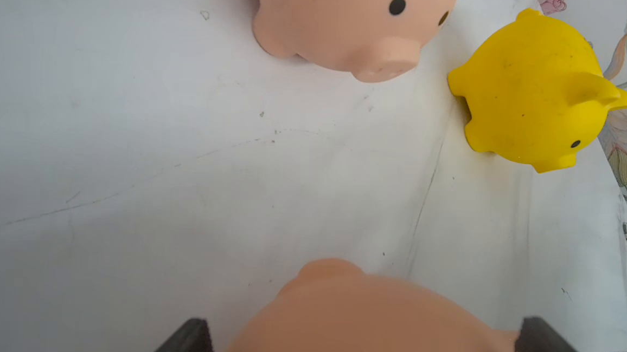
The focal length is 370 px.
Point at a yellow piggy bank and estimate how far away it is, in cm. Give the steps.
Position in the image: (541, 97)
Edge pixels: (483, 43), (579, 149)
Span in pixels = √((579 - 483)² + (149 - 43)²) = 143 px
Physical span ≈ 10.4 cm
Depth = focal length × physical span / span in pixels = 370 × 10.4 / 143 = 26.9 cm
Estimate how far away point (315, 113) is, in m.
0.203
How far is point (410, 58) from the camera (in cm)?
17.3
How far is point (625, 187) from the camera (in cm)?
66.1
